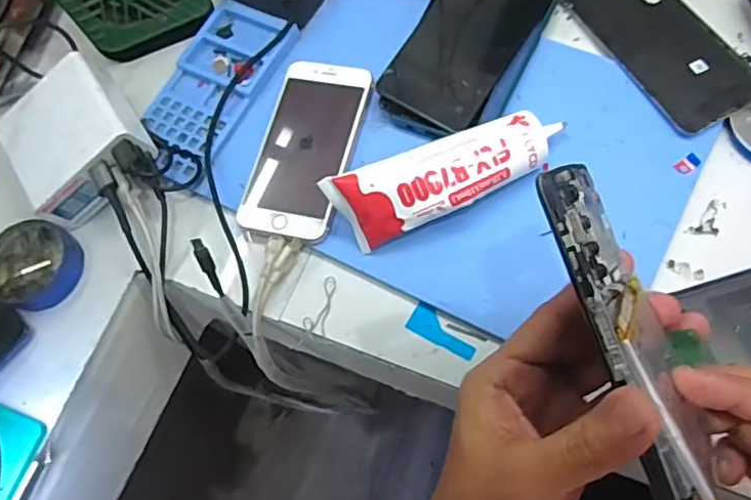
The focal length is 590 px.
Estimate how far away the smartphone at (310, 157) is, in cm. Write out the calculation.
Edge pixels: (332, 64), (277, 236)
True span across the view ≈ 12.6 cm
Span in pixels = sqrt((332 - 277)^2 + (236 - 64)^2) = 181 px
Distance from the camera = focal length * true span / span in pixels = 590 * 12.6 / 181 = 41.1 cm
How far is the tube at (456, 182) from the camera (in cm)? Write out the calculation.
Edge pixels: (331, 205), (563, 124)
True span across the view ≈ 15.9 cm
Span in pixels = sqrt((563 - 331)^2 + (205 - 124)^2) = 246 px
Distance from the camera = focal length * true span / span in pixels = 590 * 15.9 / 246 = 38.1 cm
